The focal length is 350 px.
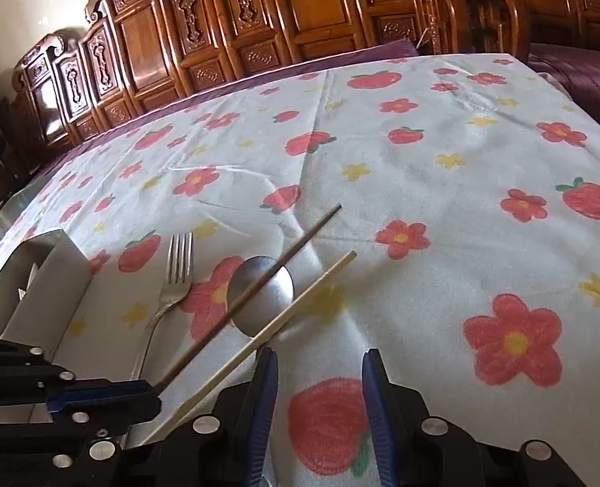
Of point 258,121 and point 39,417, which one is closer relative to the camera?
point 39,417

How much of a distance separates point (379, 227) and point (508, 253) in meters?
0.087

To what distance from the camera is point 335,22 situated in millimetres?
1007

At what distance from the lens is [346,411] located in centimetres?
14.8

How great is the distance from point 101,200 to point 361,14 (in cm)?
100.5

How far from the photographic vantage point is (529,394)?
0.123 metres

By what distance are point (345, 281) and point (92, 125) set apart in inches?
65.60

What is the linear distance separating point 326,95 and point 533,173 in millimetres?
304

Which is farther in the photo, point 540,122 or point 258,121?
point 258,121

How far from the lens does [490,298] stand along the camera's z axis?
166 millimetres

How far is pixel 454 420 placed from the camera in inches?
5.05

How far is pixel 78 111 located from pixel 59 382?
1709mm

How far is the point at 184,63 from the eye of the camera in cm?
117.4

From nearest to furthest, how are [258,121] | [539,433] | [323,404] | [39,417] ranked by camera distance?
[539,433]
[323,404]
[39,417]
[258,121]

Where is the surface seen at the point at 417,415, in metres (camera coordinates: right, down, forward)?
(0.032, 0.047, 0.084)

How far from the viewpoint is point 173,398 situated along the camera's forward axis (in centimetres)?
17.8

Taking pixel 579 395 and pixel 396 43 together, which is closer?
pixel 579 395

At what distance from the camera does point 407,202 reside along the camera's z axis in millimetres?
241

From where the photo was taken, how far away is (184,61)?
117.0 cm

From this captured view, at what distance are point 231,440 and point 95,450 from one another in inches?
1.33

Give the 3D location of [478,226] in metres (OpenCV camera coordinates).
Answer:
(0.115, -0.013, 0.205)

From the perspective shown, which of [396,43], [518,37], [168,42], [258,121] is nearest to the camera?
[258,121]

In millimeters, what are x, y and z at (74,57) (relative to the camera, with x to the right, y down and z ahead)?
(-1066, -900, 1218)
